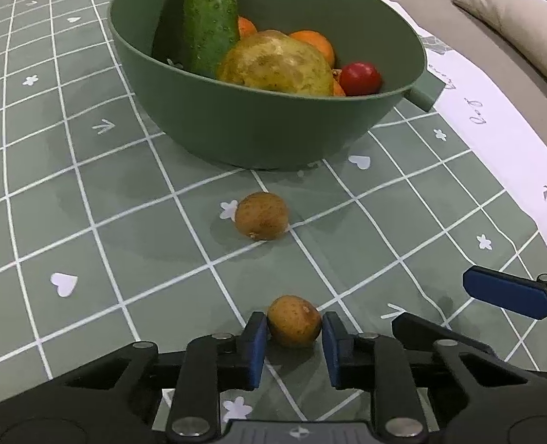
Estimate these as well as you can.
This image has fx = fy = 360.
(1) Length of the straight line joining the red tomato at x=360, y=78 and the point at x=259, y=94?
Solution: My estimate is 12.0 centimetres.
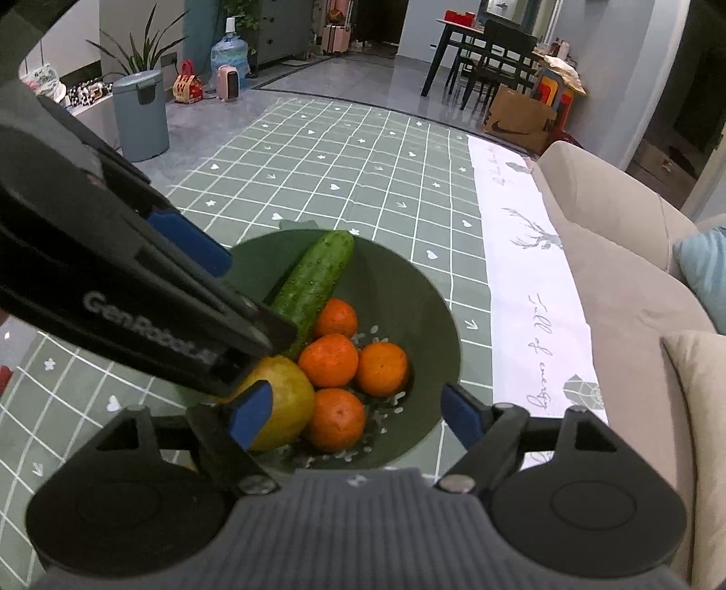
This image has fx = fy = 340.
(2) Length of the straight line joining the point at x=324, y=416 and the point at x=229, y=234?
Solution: My estimate is 25.6 centimetres.
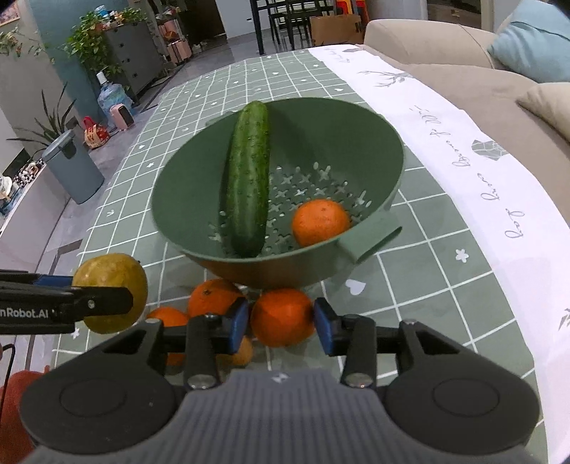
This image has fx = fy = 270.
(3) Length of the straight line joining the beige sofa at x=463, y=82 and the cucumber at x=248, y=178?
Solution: My estimate is 52.9 centimetres.
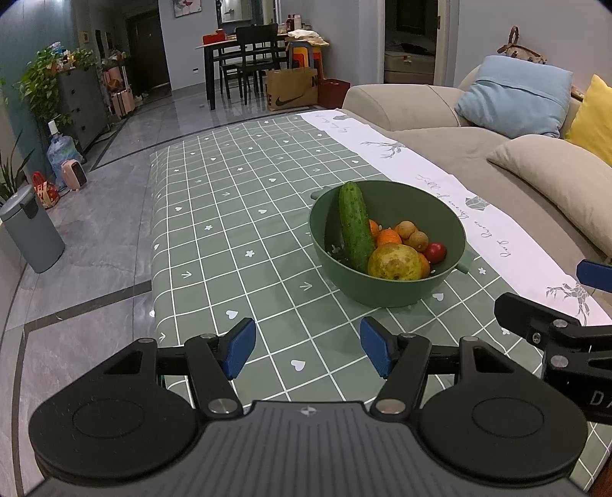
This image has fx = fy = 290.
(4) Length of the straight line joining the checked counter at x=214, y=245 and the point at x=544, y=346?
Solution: My estimate is 42.7 centimetres.
